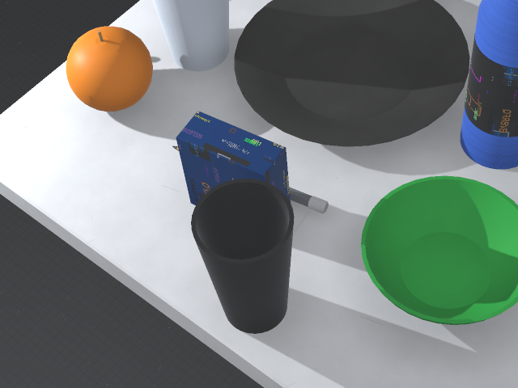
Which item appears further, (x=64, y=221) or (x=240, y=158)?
(x=64, y=221)

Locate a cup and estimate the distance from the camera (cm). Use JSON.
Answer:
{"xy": [244, 234], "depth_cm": 67.1}

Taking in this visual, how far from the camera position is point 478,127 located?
0.732 m

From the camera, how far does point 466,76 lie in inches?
31.09

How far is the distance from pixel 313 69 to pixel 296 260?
0.635 feet

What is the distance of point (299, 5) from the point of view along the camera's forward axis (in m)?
0.863

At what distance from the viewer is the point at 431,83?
804mm

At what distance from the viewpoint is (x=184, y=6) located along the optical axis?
2.536ft

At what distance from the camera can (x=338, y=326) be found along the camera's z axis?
0.687m

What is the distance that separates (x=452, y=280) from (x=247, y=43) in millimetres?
281

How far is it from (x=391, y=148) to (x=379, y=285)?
0.509 feet

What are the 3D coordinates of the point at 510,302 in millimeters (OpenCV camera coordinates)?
(169, 73, 648)

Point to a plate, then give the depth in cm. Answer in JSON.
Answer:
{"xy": [351, 68], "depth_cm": 82.9}

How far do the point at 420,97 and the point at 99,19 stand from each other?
111.4 centimetres

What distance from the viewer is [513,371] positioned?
65.6 centimetres

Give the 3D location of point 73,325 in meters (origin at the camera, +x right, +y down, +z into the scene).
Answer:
(-0.273, 0.193, 1.411)

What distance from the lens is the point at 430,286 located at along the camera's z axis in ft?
2.283

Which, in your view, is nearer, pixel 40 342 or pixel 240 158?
pixel 240 158

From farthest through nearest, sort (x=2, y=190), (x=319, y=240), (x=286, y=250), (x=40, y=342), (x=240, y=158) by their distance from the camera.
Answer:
(x=40, y=342), (x=2, y=190), (x=319, y=240), (x=240, y=158), (x=286, y=250)
